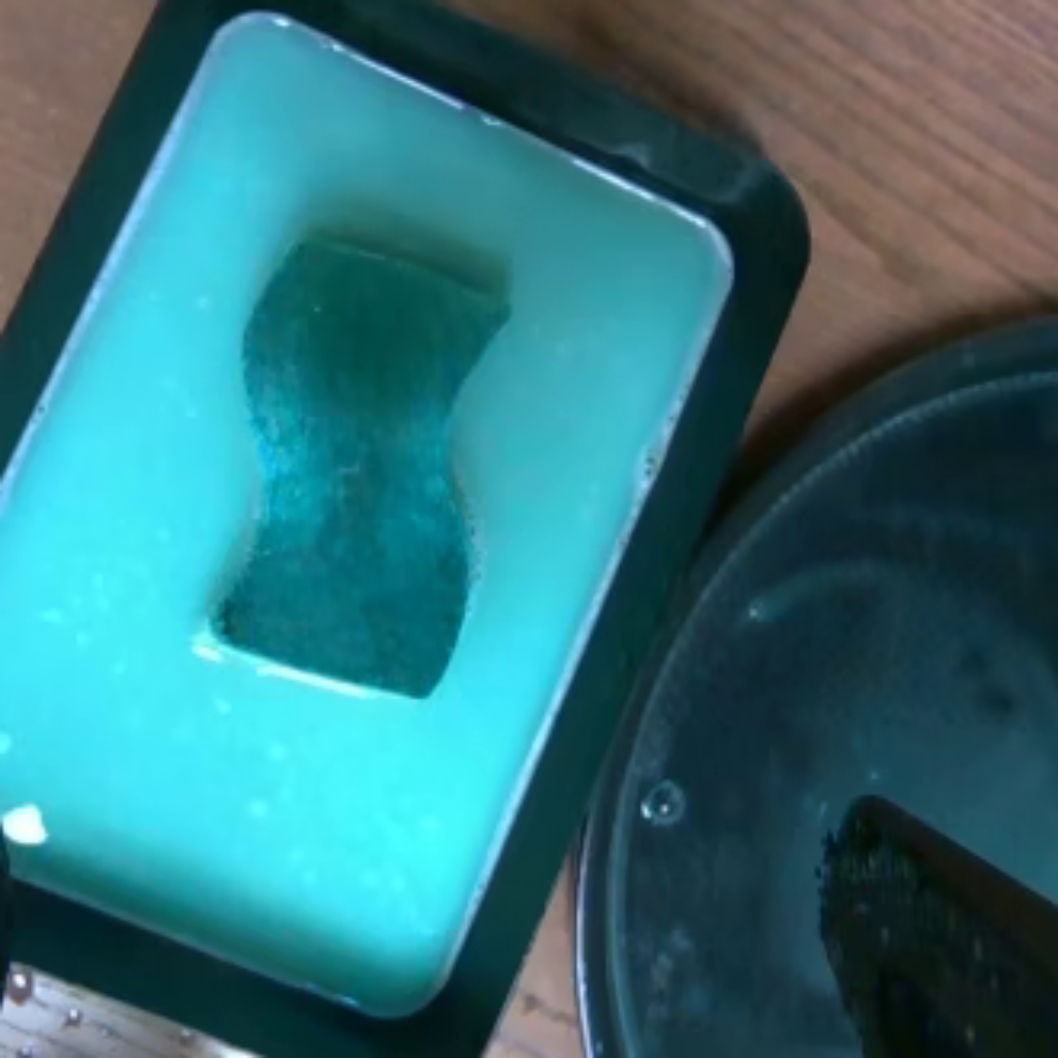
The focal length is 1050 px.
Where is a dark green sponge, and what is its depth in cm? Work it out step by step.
Position in the image: (370, 331)
Endpoints: (328, 674), (386, 254)
Span in the image = √((386 - 328)² + (674 - 254)²) = 424 px
Real span ≈ 11.4 cm
Depth = focal length × real span / span in the image = 1050 × 11.4 / 424 = 28.2 cm
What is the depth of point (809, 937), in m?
0.318
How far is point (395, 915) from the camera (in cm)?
30.2
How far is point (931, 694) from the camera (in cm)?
32.6
